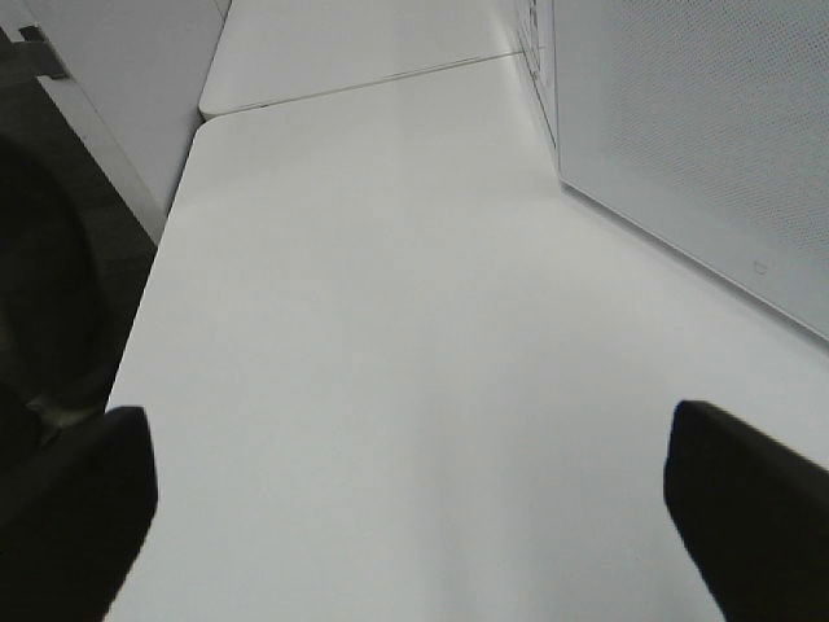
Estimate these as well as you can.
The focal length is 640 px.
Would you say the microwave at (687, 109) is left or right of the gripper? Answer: Right.
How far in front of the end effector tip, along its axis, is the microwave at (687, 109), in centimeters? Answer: 28.6 centimeters.
